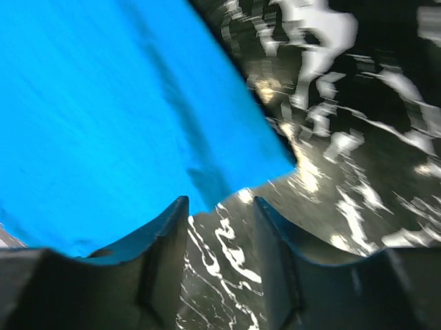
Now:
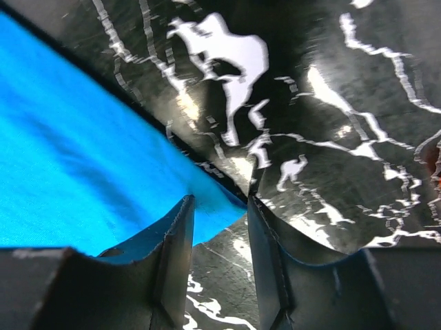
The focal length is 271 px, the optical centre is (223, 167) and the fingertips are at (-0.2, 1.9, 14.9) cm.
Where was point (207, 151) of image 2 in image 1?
[275, 108]
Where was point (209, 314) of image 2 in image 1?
[232, 262]
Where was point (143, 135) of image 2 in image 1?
[229, 81]
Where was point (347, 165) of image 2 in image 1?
[397, 152]
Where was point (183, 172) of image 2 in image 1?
[251, 121]
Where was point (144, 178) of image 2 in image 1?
[216, 116]
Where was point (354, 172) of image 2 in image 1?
[400, 160]
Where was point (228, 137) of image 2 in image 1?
[293, 99]
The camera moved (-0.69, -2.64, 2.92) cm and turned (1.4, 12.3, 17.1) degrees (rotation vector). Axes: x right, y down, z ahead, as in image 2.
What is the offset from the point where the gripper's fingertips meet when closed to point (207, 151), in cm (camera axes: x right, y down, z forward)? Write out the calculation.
In image 1: (275, 108)
Lens distortion: small
Corrected for the turn = (275, 108) rotated by (-1.4, -12.3, -17.1) degrees = (199, 112)
Shift in y = 112 - 151 = -39 px
Pixels from centre = 112 - 167 = -55 px
Depth = (focal length * move down - pixels from centre * move ahead) / shift = (271 * (-2.64) - (-55) * 2.92) / (-39) = (-715.44 - (-160.6)) / (-39) = -554.84 / (-39) = 14.2 cm
Right of the camera = (x - centre x) * depth / focal length = (207 - 223) * 14.2 / 271 = -0.8 cm
Down from the camera = (y - centre y) * depth / focal length = (151 - 167) * 14.2 / 271 = -0.8 cm
From the fingertips = (right, down, depth) - fingertips = (-0.8, -0.8, 14.2) - (-0.2, 1.9, 14.9) = (-0.6, -2.7, -0.7) cm
Between the fingers? no
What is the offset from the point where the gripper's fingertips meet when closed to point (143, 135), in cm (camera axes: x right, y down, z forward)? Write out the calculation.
In image 1: (229, 81)
Lens distortion: small
Corrected for the turn = (229, 81) rotated by (-1.4, -12.3, -17.1) degrees = (146, 97)
Shift in y = 97 - 135 = -38 px
Pixels from centre = 97 - 167 = -70 px
Depth = (focal length * move down - pixels from centre * move ahead) / shift = (271 * (-2.64) - (-70) * 2.92) / (-38) = (-715.44 - (-204.4)) / (-38) = -511.04 / (-38) = 13.4 cm
Right of the camera = (x - centre x) * depth / focal length = (143 - 223) * 13.4 / 271 = -4.0 cm
Down from the camera = (y - centre y) * depth / focal length = (135 - 167) * 13.4 / 271 = -1.6 cm
From the fingertips = (right, down, depth) - fingertips = (-4.0, -1.6, 13.4) - (-0.2, 1.9, 14.9) = (-3.8, -3.5, -1.5) cm
Between the fingers? no
